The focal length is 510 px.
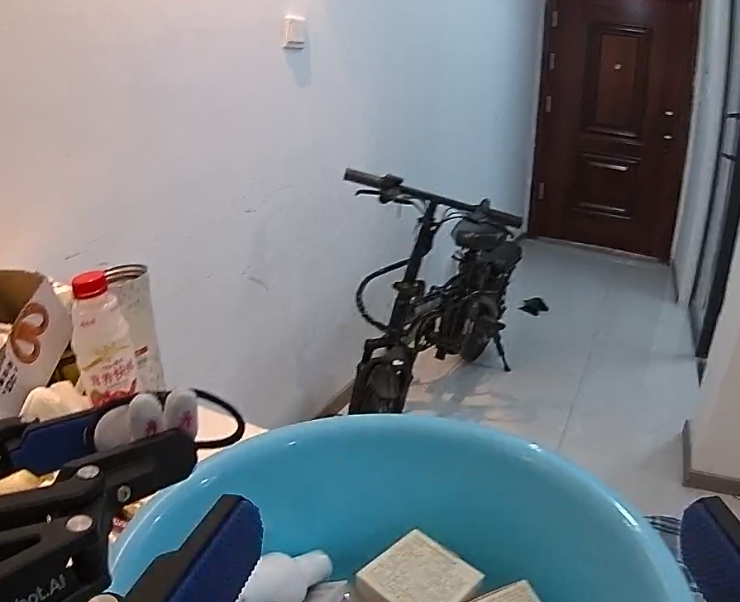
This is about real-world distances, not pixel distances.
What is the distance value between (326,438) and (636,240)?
385.7 centimetres

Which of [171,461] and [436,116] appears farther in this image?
[436,116]

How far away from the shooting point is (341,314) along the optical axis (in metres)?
1.799

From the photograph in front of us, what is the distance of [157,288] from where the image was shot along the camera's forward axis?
3.521 feet

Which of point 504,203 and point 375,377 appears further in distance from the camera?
point 504,203

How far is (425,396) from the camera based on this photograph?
193.9 centimetres

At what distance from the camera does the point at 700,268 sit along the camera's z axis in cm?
249.6

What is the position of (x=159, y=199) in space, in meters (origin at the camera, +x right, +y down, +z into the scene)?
(-0.466, -0.224, 1.028)

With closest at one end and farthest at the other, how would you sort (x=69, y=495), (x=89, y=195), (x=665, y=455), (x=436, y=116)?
(x=69, y=495), (x=89, y=195), (x=665, y=455), (x=436, y=116)

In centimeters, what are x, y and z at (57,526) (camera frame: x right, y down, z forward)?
(-7.9, 5.0, 9.8)

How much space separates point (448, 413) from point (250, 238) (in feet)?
3.230

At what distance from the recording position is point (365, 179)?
4.303 feet

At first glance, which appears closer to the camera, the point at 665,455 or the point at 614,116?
the point at 665,455

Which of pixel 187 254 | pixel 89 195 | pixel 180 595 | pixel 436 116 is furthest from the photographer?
pixel 436 116

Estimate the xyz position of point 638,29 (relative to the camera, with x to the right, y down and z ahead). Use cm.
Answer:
(185.7, -210.2, 299.9)

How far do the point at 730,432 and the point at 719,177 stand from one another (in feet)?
5.577

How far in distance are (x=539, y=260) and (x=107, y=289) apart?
3.347m

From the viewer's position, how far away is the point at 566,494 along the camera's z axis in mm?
273

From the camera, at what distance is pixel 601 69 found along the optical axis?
325.6 centimetres

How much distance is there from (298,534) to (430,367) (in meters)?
1.846

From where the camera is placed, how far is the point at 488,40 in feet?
8.116

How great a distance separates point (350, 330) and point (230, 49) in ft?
3.585

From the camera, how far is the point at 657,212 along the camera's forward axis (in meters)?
3.379
